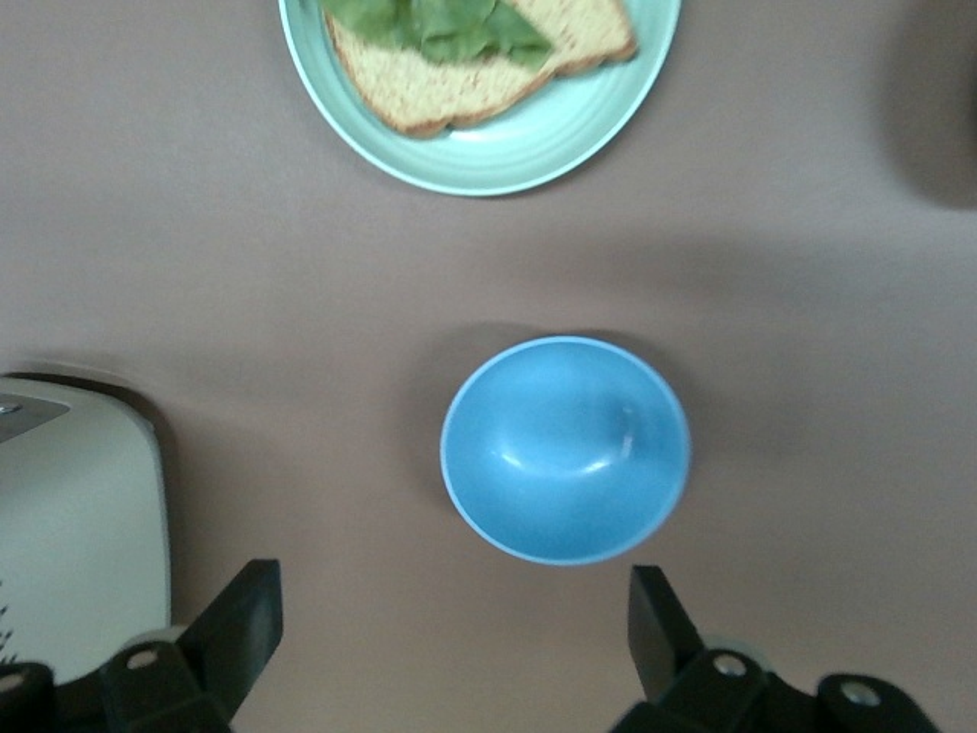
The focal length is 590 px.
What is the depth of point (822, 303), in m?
0.346
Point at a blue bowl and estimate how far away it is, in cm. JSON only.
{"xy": [565, 435], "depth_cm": 36.7}
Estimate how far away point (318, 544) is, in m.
0.409
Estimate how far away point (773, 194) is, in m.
0.332
